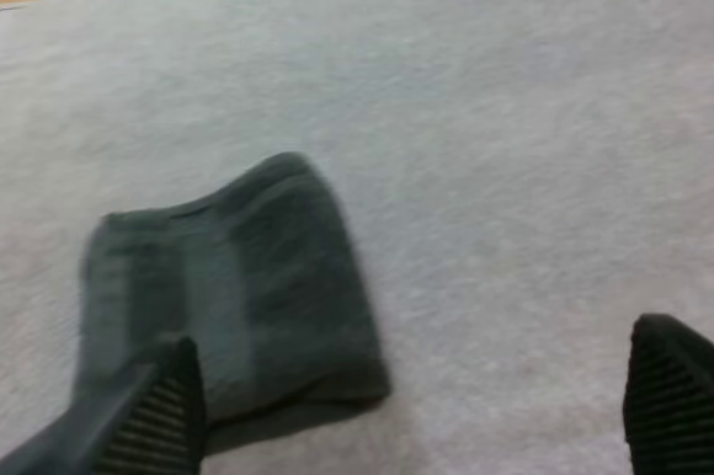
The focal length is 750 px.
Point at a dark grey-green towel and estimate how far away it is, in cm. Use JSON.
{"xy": [245, 268], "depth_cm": 35.6}
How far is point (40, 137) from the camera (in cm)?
49.3
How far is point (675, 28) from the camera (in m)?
0.533
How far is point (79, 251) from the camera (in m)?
0.417
